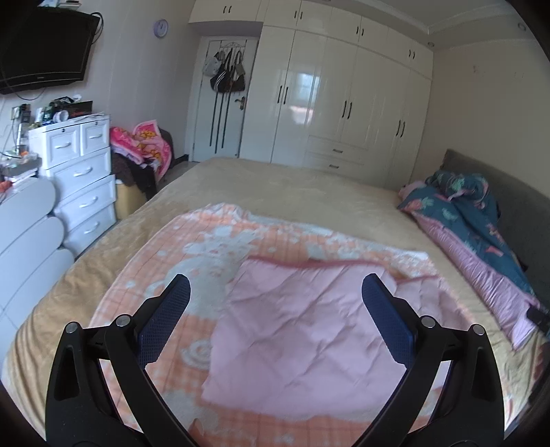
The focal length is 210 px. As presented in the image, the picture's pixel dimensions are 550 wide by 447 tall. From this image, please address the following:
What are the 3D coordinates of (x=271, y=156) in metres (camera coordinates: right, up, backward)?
(-0.045, 0.775, -2.541)

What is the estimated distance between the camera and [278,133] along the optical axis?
2.412 meters

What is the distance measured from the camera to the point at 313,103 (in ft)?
7.291

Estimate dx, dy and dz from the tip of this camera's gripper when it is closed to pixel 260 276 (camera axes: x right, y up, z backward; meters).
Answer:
(-0.025, -0.070, -0.243)

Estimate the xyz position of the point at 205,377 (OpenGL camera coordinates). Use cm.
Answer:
(-11.2, -25.4, -25.6)

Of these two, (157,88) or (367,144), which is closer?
(157,88)

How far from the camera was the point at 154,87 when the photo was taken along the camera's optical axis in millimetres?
1722

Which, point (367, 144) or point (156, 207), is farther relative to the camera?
point (367, 144)

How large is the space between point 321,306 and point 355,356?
107mm

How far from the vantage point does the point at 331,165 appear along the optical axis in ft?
8.418

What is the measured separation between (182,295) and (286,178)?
126.3cm

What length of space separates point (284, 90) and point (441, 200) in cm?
203.1

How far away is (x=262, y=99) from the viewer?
7.308 ft

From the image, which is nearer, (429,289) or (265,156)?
(429,289)

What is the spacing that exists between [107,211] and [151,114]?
1.355m

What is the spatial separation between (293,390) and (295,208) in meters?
0.782

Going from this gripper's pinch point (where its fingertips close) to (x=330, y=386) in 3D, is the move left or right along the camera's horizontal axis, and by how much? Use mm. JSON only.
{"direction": "right", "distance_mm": 69}

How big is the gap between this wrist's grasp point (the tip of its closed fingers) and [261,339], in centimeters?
18.8

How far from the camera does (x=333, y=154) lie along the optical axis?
2496 mm

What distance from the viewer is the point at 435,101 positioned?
74.34 inches

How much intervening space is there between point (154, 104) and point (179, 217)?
205.3cm

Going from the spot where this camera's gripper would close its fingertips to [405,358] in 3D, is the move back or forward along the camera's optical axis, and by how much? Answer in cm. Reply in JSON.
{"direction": "back", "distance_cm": 7.4}

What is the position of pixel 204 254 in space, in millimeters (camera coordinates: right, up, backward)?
(-184, -93, -526)

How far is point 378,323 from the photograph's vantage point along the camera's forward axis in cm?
8.5

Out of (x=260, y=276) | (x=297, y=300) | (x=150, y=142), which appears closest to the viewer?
(x=297, y=300)

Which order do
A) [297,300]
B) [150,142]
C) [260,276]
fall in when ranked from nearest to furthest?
[297,300]
[260,276]
[150,142]

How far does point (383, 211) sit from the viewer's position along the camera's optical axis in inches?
46.22
